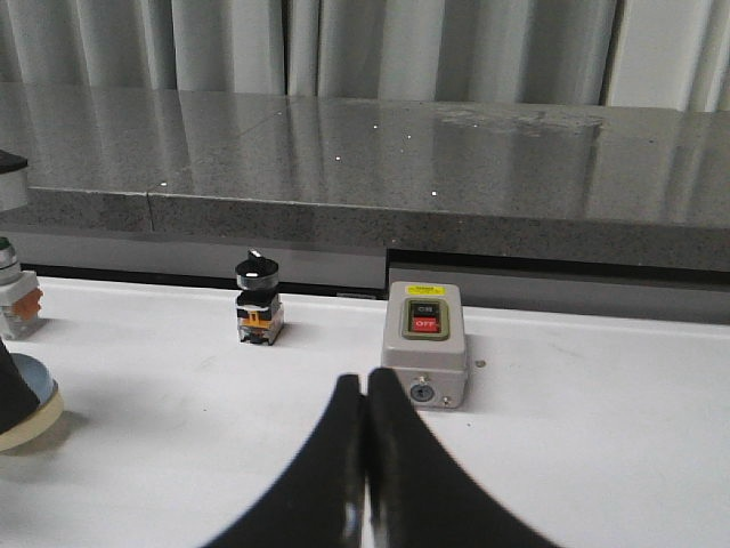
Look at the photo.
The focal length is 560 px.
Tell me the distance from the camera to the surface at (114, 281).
576 mm.
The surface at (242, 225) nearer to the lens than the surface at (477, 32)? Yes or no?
Yes.
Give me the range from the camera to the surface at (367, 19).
1079 mm.
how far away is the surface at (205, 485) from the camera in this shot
335 mm.
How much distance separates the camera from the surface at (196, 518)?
314 mm.
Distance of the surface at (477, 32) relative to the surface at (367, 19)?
212 mm.
